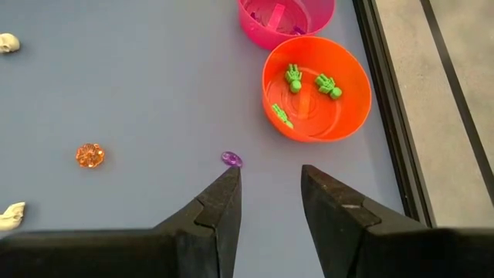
Turning the photo 90 degrees so its right edge becomes the bottom, would the cream skull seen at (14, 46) be above or below the gripper?

above

From the camera's view, the purple trinket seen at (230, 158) is on which side of the cream skull: left or right?

right

